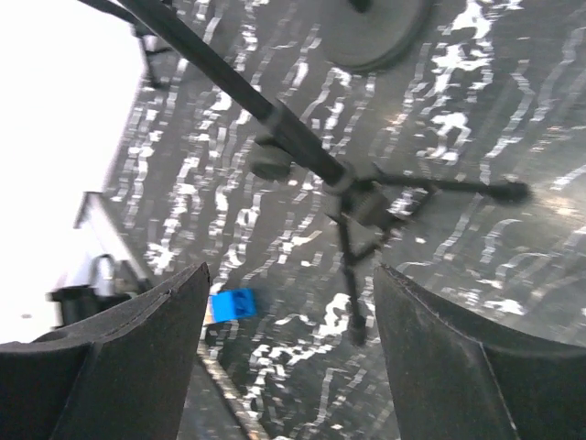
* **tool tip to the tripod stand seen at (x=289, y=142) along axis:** 6 centimetres
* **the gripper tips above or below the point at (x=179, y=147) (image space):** below
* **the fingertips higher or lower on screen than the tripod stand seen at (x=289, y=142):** lower
